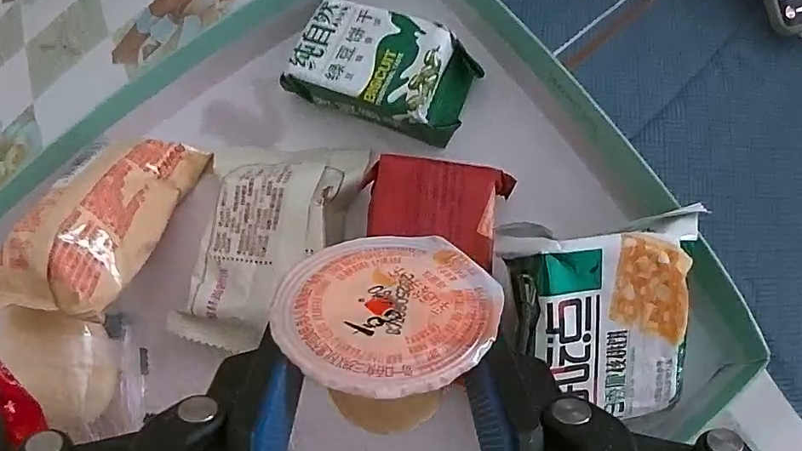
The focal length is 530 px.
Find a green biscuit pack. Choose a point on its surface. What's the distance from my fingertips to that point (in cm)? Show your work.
Where the fingertips would meet: pixel (381, 317), depth: about 12.9 cm
Green biscuit pack: pixel (381, 72), depth: about 19.1 cm
Ahead = object depth - fingertip depth = 19.1 - 12.9 = 6.2 cm
Right of the fingertips: about 0.1 cm
Down from the fingertips: about -7.4 cm
Straight-line distance = sqrt(ahead^2 + right^2 + down^2) = sqrt(6.2^2 + 0.1^2 + (-7.4)^2) = 9.7 cm
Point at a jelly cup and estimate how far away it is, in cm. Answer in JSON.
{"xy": [386, 319], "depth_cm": 10.5}
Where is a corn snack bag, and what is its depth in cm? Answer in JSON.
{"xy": [615, 323], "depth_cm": 13.5}
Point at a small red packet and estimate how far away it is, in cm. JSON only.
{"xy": [437, 200], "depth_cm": 16.7}
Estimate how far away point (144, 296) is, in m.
0.20
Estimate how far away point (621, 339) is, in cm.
13.4
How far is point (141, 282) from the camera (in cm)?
20.6
